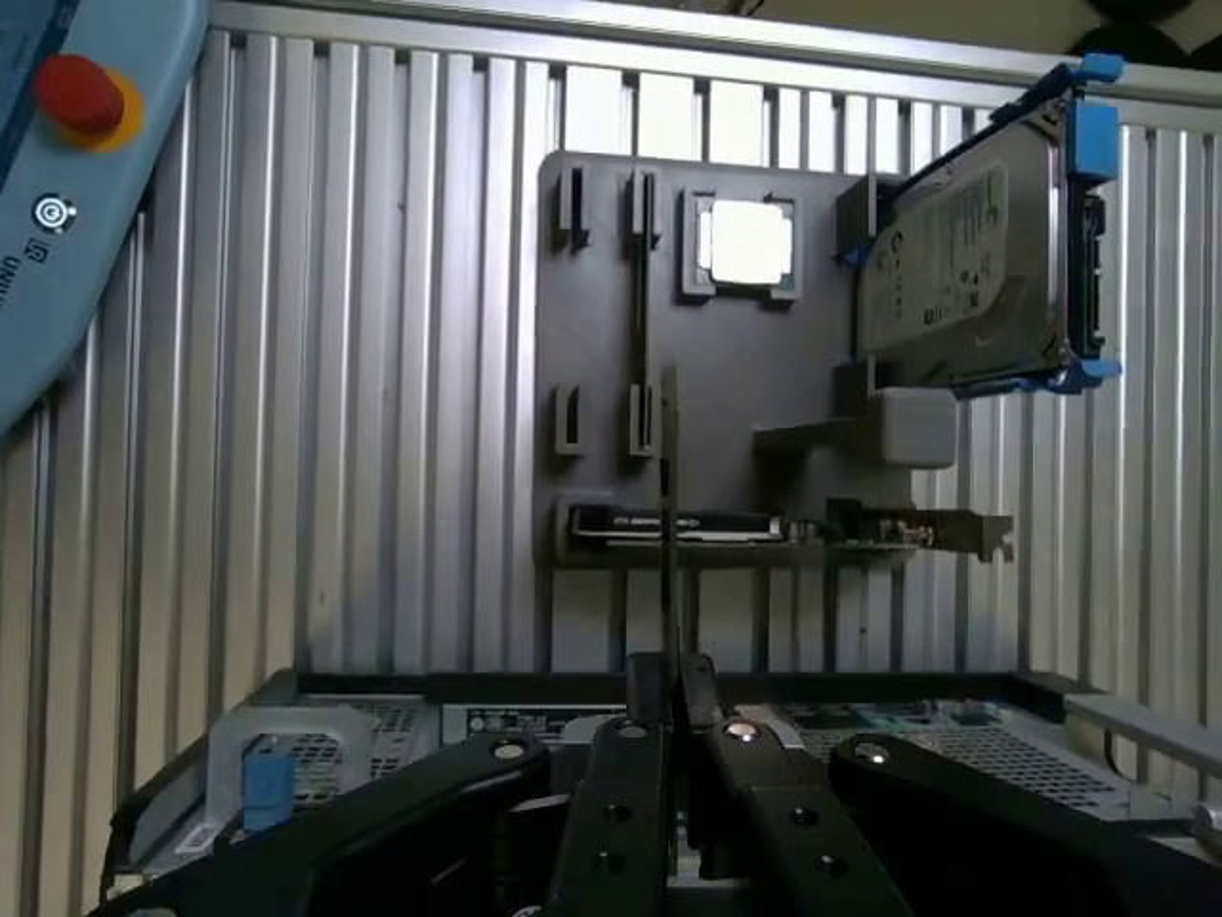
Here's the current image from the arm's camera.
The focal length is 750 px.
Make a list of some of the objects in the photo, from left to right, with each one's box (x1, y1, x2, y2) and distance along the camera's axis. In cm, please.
1. open computer chassis: [95, 653, 1222, 917], 9.3 cm
2. hard drive: [855, 96, 1104, 388], 30.4 cm

